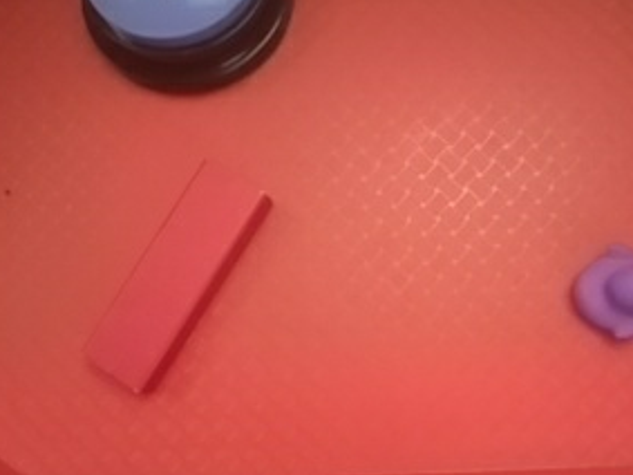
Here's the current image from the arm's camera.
<question>Depth reading at point (274, 411)?</question>
<answer>Roughly 29.4 centimeters</answer>
<question>Less than 20 centimeters between the lens and point (388, 23)? (yes/no)</question>
<answer>No</answer>
<question>Give the 3D distance separating point (274, 411) and point (388, 23).</question>
<answer>Roughly 16.8 centimeters</answer>
<question>Roughly how far is point (287, 278) from point (544, 155) in the actual scene?</question>
<answer>Roughly 11.8 centimeters</answer>
